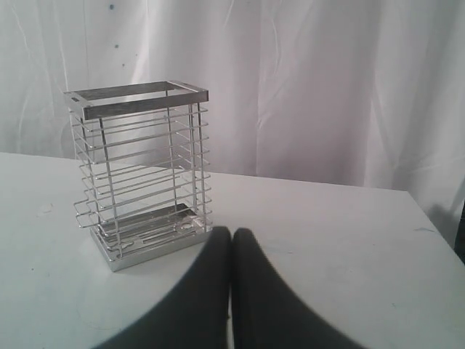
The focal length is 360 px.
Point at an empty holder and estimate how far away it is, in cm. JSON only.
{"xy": [139, 175], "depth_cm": 72.0}
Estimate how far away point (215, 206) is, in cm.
60.5
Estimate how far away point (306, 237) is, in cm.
51.7
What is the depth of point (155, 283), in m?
0.43
